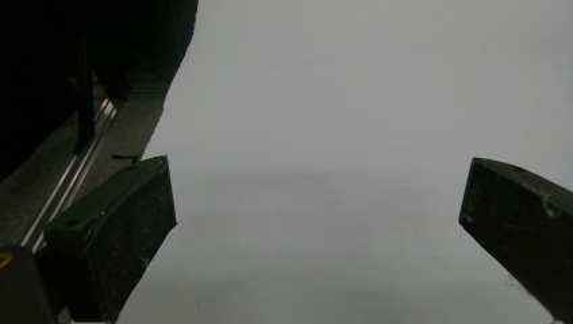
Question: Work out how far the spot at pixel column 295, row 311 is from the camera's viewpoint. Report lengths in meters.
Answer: 0.121 m.

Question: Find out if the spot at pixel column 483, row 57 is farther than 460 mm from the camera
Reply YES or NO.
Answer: NO.

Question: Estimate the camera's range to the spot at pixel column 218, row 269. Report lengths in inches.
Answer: 5.2 in.

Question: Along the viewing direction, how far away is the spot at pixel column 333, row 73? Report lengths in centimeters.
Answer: 23.1 cm.

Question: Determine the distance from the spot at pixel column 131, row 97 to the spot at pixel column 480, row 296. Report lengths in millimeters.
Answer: 1608 mm.

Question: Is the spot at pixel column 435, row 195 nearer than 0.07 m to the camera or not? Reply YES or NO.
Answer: NO.

